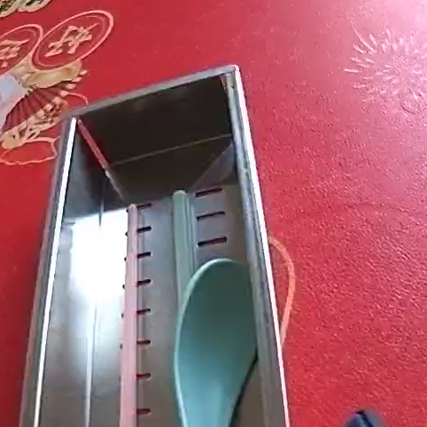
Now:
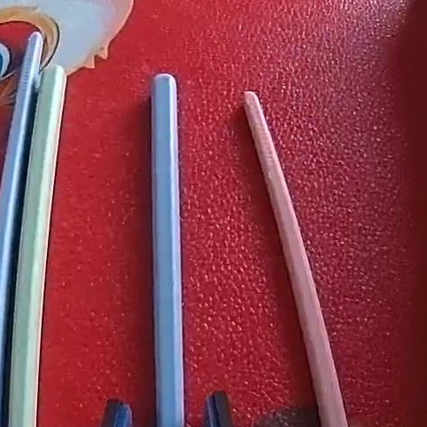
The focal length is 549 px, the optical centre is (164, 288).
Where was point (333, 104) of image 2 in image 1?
[17, 302]
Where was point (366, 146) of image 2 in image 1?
[29, 324]
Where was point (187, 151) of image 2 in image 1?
out of view
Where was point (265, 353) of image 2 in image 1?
out of view
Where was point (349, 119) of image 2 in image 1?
[24, 308]
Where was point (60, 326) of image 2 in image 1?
out of view
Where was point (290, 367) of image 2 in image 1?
out of view
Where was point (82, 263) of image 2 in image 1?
out of view
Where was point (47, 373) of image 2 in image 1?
out of view
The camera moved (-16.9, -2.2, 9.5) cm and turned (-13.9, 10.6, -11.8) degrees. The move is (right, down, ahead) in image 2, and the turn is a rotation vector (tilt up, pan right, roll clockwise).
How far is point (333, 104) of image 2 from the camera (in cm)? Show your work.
Same point in image 1: (17, 302)
Lens distortion: too large to triangulate
Depth by eye ≈ 15.6 cm
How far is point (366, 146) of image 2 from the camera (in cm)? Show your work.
Same point in image 1: (29, 324)
Lens distortion: too large to triangulate
Depth by eye ≈ 15.0 cm
